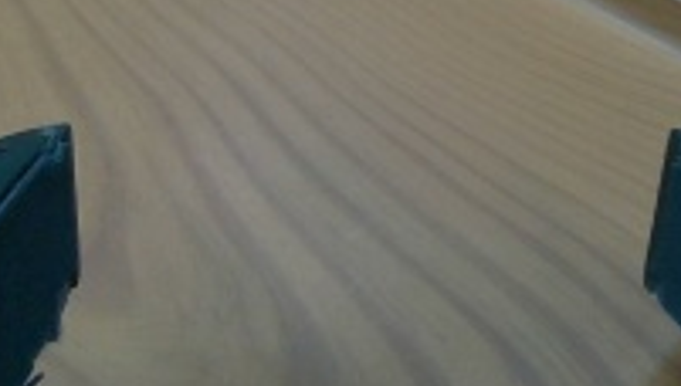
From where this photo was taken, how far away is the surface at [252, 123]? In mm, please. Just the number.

173

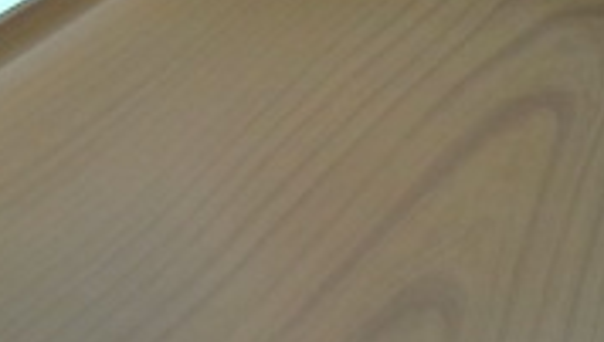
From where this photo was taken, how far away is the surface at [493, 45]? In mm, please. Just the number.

270

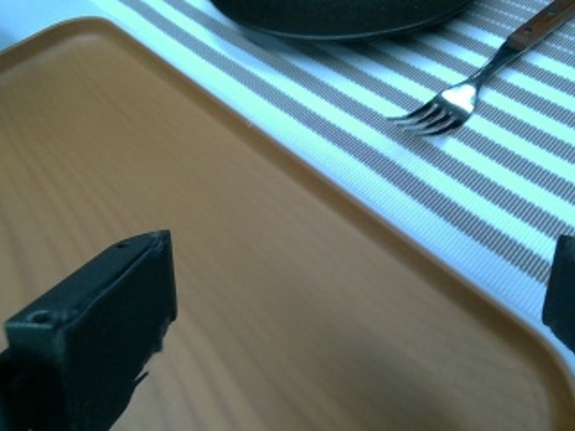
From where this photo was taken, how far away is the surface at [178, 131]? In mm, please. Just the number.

229

